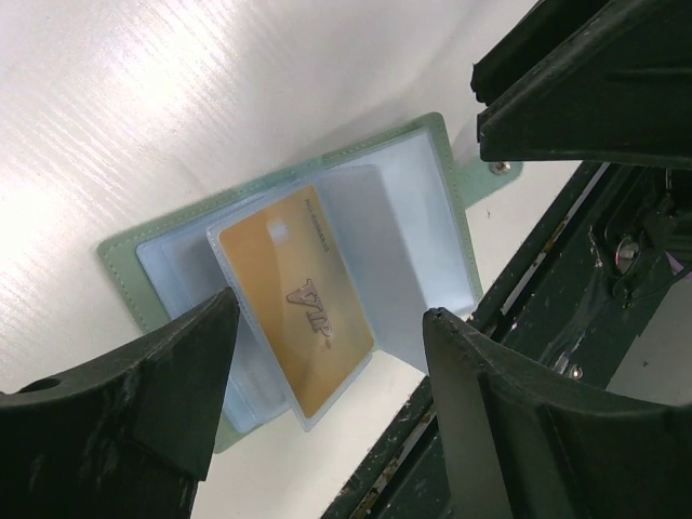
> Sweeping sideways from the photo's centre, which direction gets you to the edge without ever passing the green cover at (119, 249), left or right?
right
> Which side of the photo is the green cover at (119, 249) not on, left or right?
right
